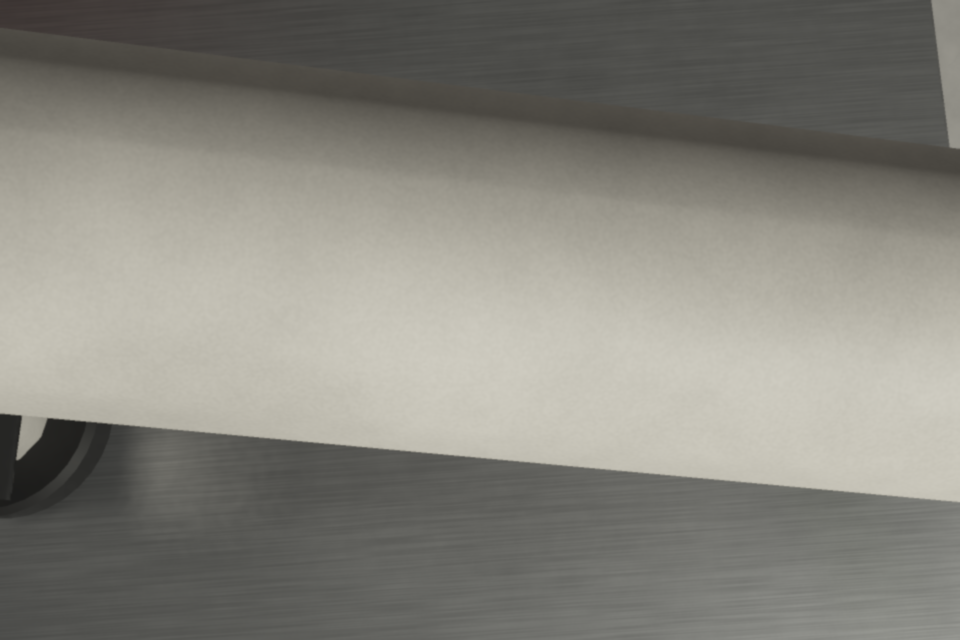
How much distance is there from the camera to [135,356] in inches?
8.83

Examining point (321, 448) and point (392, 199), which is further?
point (321, 448)

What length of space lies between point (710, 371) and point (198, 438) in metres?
0.546

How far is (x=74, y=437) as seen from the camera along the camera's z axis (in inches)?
27.87

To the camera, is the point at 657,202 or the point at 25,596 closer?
the point at 657,202

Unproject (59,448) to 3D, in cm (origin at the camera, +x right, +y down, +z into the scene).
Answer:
(-21.2, 6.5, 70.7)

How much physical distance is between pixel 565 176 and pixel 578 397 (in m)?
0.037

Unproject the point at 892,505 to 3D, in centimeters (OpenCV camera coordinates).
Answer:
(21.4, 9.6, 73.0)

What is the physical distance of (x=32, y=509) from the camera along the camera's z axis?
0.717 metres

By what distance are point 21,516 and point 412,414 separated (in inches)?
21.80

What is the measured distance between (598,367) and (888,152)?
6.9 centimetres

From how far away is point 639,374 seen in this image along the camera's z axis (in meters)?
0.231

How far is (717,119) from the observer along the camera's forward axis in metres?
0.253

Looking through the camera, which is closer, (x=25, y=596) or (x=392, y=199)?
(x=392, y=199)

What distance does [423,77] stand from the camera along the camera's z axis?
0.771 metres

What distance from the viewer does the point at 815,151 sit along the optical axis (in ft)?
0.806

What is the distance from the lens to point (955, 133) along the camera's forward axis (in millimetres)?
1653

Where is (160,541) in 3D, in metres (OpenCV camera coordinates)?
(-0.167, 0.116, 0.734)

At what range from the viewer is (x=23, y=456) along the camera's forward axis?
0.707m

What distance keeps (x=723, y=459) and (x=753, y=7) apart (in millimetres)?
574

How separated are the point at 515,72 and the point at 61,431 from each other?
306 millimetres
